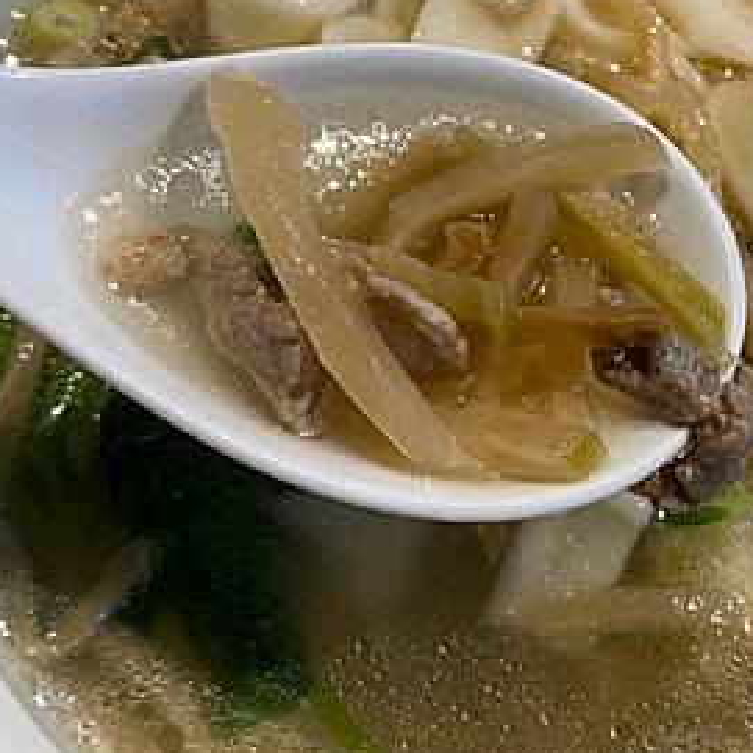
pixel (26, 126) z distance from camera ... 264 millimetres
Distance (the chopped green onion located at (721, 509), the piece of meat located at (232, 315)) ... 68 millimetres
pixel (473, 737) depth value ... 279 millimetres
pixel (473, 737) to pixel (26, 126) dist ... 88 millimetres
